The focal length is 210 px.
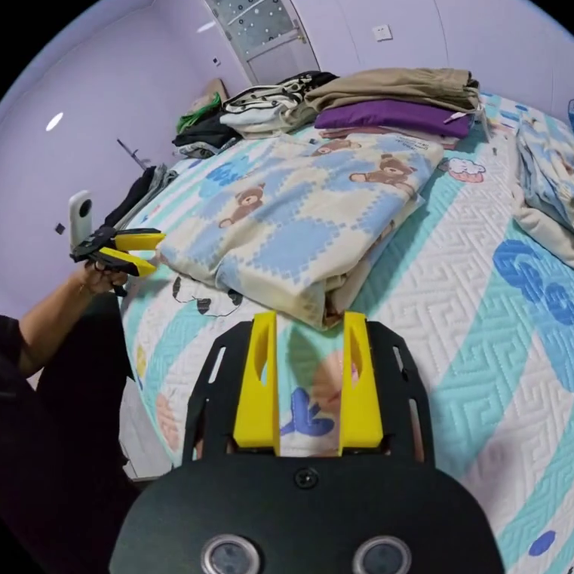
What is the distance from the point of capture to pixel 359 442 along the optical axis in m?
0.051

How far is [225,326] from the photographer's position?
21.0cm

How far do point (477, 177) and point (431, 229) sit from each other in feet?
0.511

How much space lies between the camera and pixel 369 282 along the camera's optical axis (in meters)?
0.190

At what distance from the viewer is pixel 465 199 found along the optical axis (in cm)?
20.2

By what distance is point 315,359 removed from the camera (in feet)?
0.553

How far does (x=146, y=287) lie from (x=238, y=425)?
0.357m

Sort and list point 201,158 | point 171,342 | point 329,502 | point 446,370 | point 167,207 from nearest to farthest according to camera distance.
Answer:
point 329,502, point 446,370, point 171,342, point 167,207, point 201,158

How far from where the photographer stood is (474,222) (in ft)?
0.595

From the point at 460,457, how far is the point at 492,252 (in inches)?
7.82

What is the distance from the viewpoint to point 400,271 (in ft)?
0.610

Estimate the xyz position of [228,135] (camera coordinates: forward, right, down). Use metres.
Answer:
(0.646, -0.217, -0.537)

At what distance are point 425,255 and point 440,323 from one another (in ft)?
0.247

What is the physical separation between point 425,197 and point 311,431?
293 mm

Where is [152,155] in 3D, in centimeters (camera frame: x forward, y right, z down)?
(185.8, -147.5, -145.1)

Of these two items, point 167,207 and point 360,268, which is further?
point 167,207

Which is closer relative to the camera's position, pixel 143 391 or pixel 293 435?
pixel 293 435

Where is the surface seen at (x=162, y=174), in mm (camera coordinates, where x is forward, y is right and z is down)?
(682, -472, -430)

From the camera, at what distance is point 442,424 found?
102mm

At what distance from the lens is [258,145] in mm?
568

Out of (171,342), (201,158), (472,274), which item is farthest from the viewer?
(201,158)

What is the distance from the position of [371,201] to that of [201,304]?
0.217 meters
